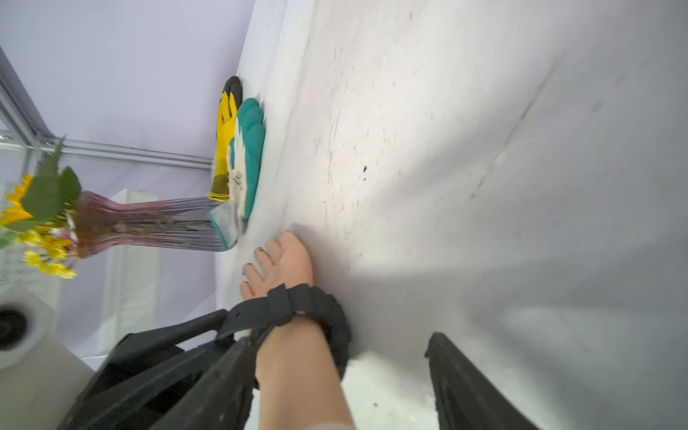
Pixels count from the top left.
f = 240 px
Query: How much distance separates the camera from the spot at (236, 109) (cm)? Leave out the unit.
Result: 44.4
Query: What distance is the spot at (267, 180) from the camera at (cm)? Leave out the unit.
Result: 33.2
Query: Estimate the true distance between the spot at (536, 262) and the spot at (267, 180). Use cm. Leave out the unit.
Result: 30.3
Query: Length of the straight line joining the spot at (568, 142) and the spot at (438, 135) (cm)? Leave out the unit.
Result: 5.1
